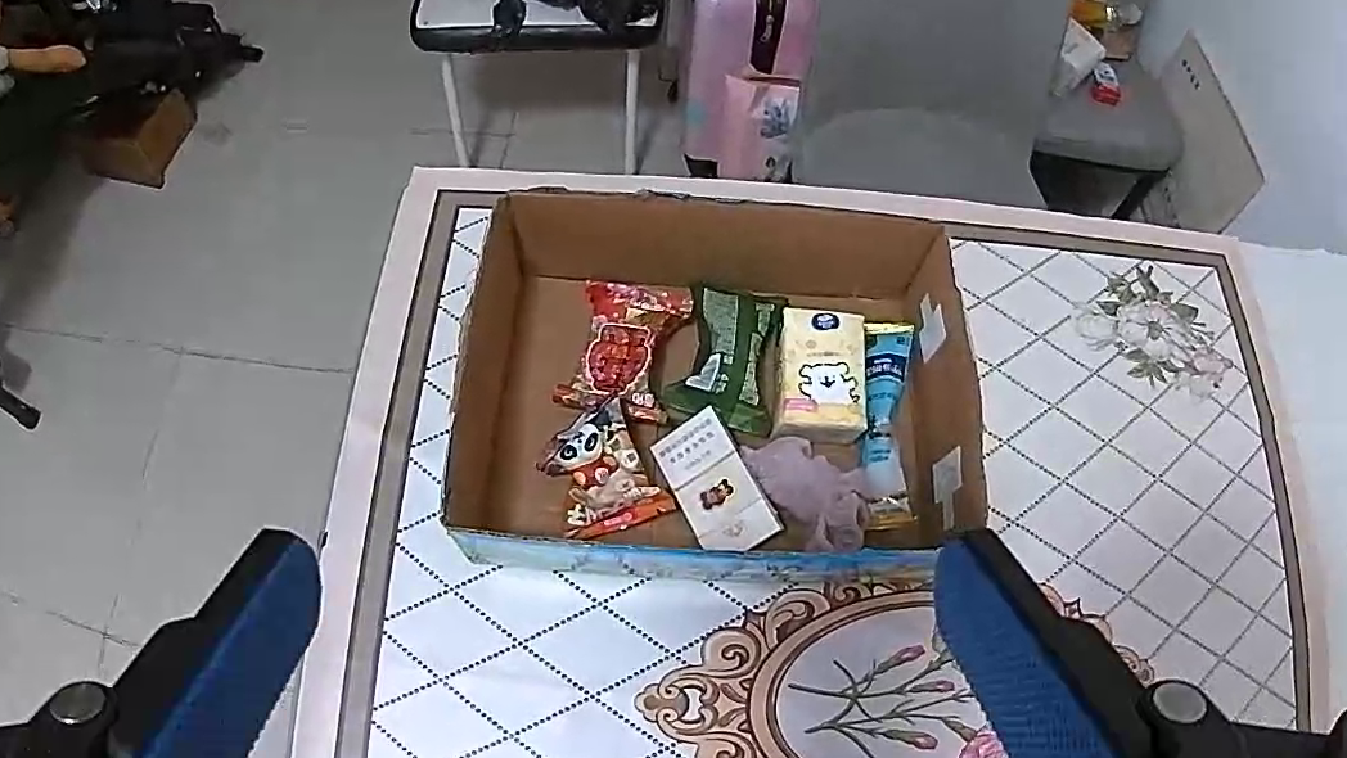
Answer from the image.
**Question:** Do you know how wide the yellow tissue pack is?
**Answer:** 2.5 inches

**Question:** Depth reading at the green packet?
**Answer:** 21.8 inches

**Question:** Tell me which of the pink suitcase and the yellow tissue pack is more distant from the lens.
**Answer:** The pink suitcase

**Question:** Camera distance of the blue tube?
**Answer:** 21.9 inches

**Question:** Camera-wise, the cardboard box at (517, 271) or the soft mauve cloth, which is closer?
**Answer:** The soft mauve cloth

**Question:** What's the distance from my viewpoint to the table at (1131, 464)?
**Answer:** 22.1 inches

